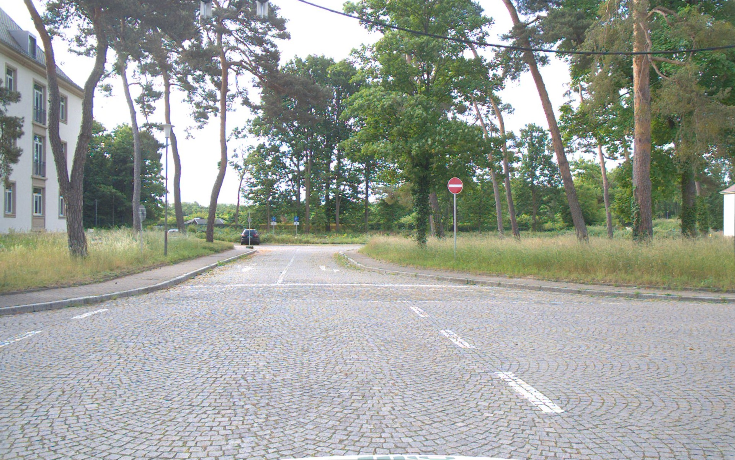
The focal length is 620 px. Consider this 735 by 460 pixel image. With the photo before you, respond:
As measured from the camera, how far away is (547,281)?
18.4 metres

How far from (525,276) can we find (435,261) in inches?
188

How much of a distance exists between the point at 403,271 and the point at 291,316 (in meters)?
12.4

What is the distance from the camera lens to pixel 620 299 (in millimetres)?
15038

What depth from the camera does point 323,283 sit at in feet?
58.5

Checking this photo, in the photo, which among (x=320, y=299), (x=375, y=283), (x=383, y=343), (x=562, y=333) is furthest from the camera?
(x=375, y=283)

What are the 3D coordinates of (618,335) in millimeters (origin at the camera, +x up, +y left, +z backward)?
(-1550, -3646, -9192)

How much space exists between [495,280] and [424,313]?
8.02 m

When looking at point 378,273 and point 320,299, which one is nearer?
point 320,299

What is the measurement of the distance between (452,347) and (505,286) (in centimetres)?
1064

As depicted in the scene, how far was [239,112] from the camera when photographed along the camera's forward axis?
44.4 m

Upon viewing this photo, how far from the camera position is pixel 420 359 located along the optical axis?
7.36 m

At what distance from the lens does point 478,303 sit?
1313 centimetres

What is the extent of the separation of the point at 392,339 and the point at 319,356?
1.47 meters

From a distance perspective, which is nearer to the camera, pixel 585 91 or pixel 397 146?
pixel 585 91

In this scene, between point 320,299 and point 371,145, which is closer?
point 320,299

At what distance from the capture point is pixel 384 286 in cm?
1702

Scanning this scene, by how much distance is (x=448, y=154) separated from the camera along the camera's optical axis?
91.6 feet

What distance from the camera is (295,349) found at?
7.69m

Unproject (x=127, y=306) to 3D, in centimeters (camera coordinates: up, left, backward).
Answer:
(-155, 499, -1254)

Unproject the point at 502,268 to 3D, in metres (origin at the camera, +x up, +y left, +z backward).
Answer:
(-1.33, -4.33, -20.70)

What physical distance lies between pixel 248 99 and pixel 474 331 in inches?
1452

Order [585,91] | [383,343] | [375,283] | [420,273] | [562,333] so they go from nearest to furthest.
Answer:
[383,343]
[562,333]
[375,283]
[585,91]
[420,273]
